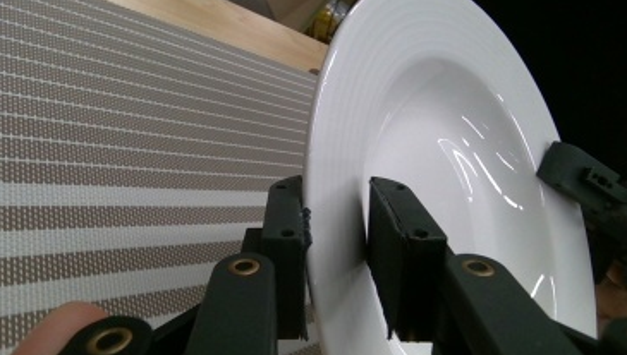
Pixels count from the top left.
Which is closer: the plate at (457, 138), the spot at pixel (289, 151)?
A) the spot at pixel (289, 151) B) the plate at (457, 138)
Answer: B)
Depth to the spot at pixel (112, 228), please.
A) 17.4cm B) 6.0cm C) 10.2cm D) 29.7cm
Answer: A)
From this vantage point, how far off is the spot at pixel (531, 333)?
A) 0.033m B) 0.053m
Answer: B)
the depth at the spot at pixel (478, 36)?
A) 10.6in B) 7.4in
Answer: B)
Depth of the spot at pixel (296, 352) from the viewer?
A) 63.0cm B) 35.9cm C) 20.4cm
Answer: C)
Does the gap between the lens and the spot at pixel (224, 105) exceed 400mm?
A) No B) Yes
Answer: A)
